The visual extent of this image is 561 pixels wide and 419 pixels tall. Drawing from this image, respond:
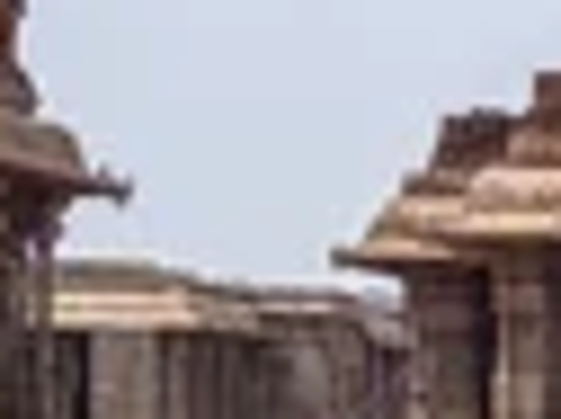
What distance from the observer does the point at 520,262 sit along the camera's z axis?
115 ft

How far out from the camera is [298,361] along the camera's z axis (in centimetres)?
5390

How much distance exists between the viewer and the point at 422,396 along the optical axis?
38659mm

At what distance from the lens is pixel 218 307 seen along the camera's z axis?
164ft

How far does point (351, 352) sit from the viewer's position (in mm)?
55741

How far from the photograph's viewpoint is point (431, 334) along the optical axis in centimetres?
3885

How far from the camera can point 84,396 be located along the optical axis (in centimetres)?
4913

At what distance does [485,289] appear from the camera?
38.5 metres
